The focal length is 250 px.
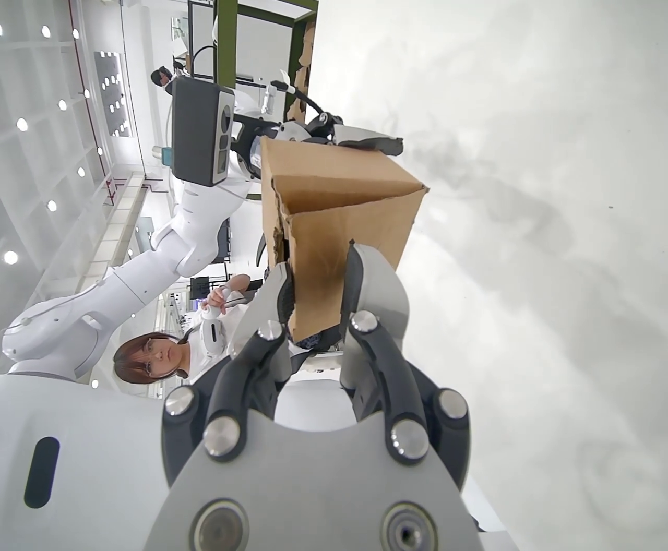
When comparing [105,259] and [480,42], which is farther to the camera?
[105,259]

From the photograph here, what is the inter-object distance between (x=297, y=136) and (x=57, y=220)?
6.013 m

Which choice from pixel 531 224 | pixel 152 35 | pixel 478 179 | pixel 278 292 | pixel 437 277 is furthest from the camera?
pixel 152 35

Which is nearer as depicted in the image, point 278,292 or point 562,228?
point 278,292

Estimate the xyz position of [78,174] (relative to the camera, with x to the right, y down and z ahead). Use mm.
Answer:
(-4884, -1771, 4633)

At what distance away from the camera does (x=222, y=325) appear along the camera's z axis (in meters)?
0.949

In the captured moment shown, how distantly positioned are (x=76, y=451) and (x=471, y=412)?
0.447m

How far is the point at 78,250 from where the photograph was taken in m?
4.390

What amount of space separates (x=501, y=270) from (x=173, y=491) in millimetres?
260

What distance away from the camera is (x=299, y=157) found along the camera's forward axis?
5.57 inches

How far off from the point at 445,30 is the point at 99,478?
61.1 cm

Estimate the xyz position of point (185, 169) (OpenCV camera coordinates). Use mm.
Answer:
(-95, -64, 168)

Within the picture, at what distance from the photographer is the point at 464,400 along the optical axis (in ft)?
0.219

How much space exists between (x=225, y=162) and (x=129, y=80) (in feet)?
23.192

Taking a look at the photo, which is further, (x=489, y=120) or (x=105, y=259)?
(x=105, y=259)

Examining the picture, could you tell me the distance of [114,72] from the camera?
4.710 meters

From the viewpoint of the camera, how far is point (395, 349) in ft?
0.255

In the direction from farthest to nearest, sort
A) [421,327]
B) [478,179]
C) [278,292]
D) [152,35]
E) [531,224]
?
[152,35], [421,327], [478,179], [531,224], [278,292]

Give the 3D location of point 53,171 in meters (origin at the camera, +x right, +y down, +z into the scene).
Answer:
(-4.717, -1.589, 3.974)

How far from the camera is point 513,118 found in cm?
19.2

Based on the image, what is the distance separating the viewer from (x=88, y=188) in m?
4.906

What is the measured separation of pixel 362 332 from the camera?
0.083 m

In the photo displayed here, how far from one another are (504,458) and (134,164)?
7.582 m
